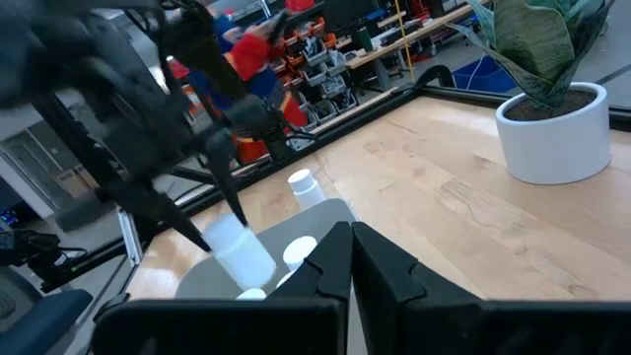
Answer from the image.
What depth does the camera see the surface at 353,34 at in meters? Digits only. 2.745
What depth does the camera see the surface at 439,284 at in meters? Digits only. 0.063
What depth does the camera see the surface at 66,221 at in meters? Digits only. 0.231
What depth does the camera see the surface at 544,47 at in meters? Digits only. 0.273
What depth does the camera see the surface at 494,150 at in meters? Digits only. 0.433
